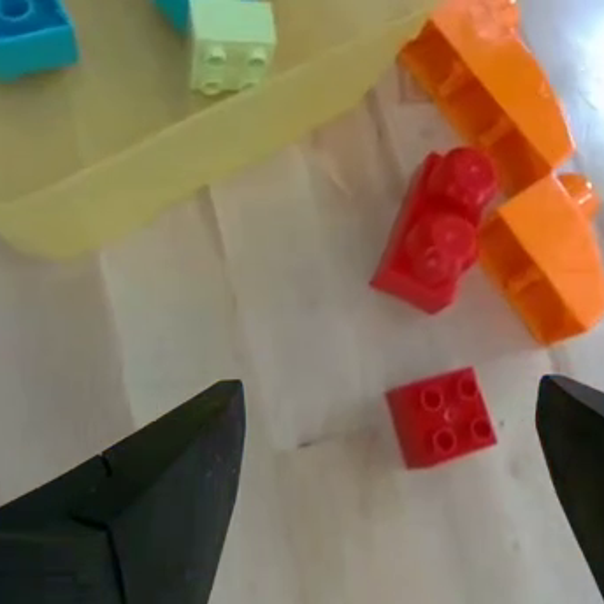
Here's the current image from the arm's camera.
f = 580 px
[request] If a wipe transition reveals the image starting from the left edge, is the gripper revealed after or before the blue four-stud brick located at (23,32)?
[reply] after
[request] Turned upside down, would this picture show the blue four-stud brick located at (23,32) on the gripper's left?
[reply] no
